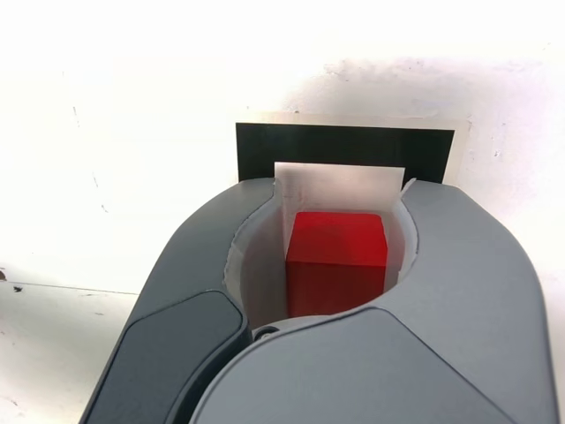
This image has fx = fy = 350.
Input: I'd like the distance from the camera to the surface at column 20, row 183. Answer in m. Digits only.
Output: 0.188
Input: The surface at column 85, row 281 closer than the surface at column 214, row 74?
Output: no
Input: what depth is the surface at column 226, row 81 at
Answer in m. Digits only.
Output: 0.151
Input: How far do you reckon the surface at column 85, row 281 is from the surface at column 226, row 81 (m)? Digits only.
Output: 0.157
